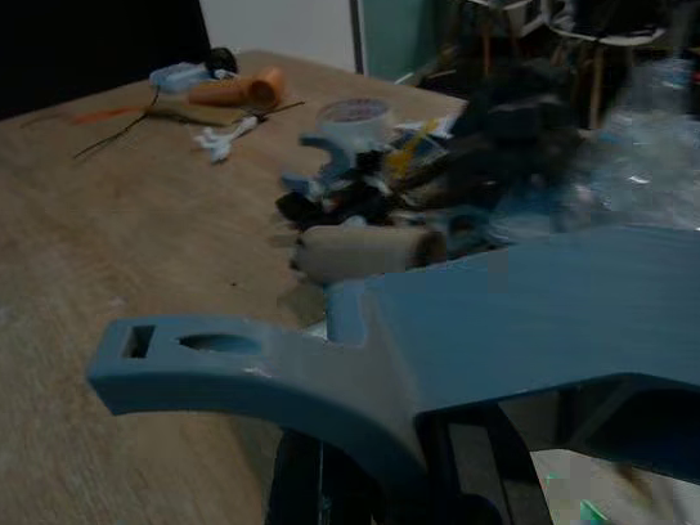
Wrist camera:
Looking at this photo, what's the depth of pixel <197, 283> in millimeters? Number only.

350

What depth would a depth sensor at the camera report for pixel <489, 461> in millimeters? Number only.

67

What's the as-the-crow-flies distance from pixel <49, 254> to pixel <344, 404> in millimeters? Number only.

424

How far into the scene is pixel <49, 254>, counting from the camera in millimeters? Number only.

414

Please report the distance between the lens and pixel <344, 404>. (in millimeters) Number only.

64

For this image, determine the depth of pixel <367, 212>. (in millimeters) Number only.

336

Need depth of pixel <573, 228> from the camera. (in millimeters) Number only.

271

